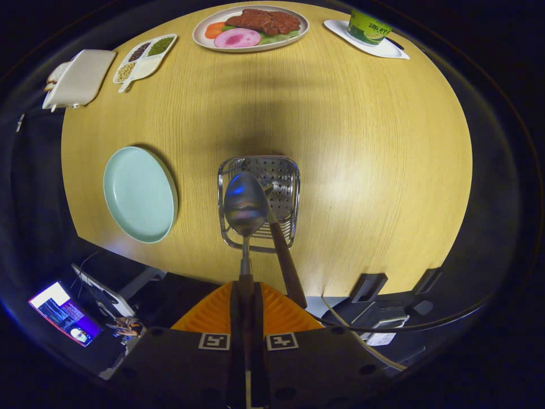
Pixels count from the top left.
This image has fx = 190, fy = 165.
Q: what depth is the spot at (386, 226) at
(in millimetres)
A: 256 millimetres
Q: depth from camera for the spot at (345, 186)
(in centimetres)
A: 24.9 centimetres
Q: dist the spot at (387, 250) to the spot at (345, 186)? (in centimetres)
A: 15.1 centimetres
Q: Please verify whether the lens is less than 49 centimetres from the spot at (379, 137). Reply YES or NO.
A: YES
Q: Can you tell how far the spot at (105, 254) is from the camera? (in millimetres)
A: 1081 millimetres
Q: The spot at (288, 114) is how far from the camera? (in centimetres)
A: 23.0 centimetres
